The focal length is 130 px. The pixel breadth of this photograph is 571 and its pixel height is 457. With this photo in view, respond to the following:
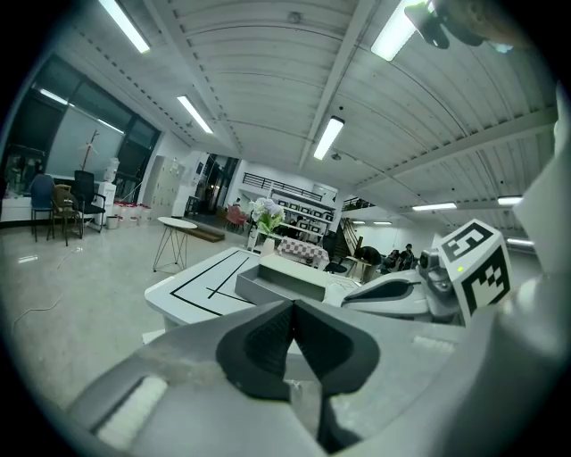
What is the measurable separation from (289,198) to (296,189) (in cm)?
63.3

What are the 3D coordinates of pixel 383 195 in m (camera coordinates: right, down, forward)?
(2.824, -1.026, 3.424)

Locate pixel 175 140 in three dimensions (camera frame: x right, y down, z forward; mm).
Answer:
(-3073, -2447, 2641)

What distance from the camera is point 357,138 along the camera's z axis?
1898 millimetres

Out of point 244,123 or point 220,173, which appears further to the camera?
point 220,173

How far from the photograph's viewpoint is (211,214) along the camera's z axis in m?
4.012

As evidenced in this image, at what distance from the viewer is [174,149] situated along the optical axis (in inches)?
106.74

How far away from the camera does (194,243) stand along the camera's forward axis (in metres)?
2.550

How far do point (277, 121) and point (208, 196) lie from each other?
3.146 meters

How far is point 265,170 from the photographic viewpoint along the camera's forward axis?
3.878 m

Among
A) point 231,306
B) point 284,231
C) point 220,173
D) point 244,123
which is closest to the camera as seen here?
point 231,306

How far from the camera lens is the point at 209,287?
299mm

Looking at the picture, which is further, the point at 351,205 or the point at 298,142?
the point at 351,205

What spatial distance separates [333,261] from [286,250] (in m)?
1.269

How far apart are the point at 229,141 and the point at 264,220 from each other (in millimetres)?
3385

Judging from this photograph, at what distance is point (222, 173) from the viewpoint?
3.930 metres

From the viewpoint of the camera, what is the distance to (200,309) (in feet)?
0.710
